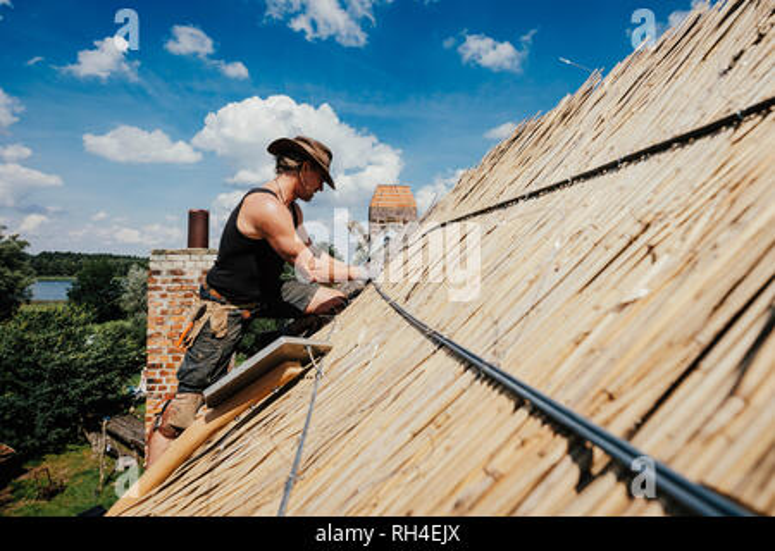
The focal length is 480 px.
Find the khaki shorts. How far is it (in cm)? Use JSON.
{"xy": [231, 334], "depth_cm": 221.6}
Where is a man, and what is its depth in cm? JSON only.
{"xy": [255, 278], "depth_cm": 225.3}
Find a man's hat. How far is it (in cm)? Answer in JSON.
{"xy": [307, 152], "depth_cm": 214.8}
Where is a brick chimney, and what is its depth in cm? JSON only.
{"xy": [171, 312], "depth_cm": 379.8}
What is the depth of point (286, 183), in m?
2.222
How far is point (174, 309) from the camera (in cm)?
380.7
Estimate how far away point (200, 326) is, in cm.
216.9
